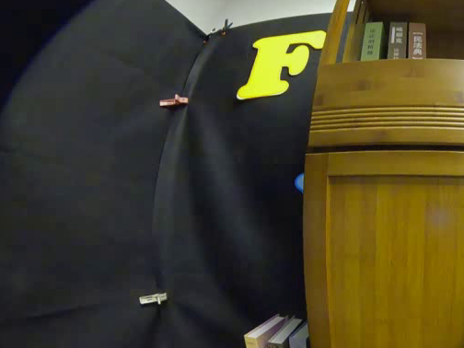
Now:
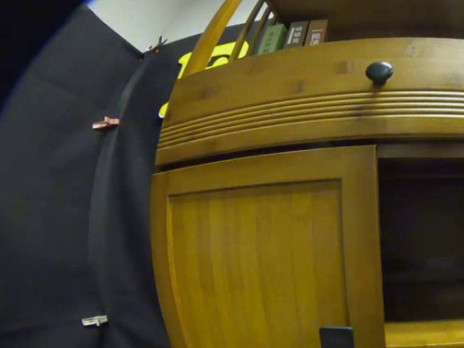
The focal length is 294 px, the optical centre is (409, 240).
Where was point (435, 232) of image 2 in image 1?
out of view
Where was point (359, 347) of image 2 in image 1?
out of view
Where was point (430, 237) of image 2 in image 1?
out of view
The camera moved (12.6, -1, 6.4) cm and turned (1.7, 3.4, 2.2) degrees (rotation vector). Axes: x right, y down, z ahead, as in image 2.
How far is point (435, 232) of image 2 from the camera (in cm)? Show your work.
Match in image 1: out of view, so can't triangulate
Depth ≈ 57.9 cm
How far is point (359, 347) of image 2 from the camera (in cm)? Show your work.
Match in image 1: out of view, so can't triangulate
Depth ≈ 22.1 cm
